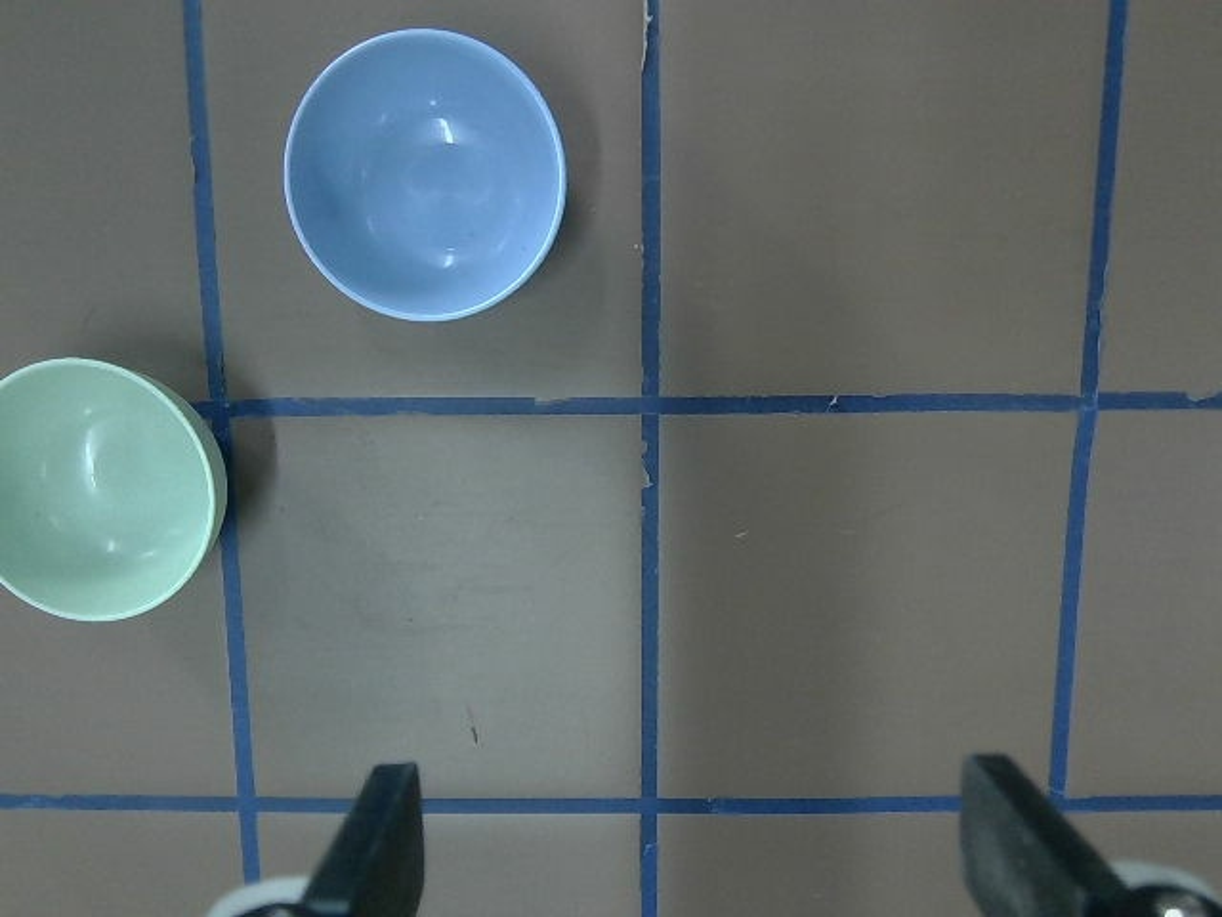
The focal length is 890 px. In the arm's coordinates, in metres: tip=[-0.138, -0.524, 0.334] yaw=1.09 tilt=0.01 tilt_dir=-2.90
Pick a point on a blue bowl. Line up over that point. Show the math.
Blue bowl: pixel (422, 151)
Going straight down, the gripper lands at: (648, 501)
Offset right in the picture ≈ -0.114 m
Offset up in the picture ≈ 0.190 m
Picture right, in the arm's axes = (cos(yaw), sin(yaw)) = (cos(1.09), sin(1.09)) = (0.462, 0.887)
Picture up, in the arm's axes = (-sin(yaw), cos(yaw)) = (-0.887, 0.462)
Move = offset right · picture right + offset up · picture up = -0.114 · (0.462, 0.887) + 0.190 · (-0.887, 0.462) = (-0.221, -0.013) m
New position = tip + move = (-0.138, -0.524) + (-0.221, -0.013) = (-0.359, -0.537) m
Distance to move = √((-0.221)² + (-0.013)²) = 0.221 m
Lined up to begin with (within 0.02 m)? 0.221 ≥ 0.02, so no
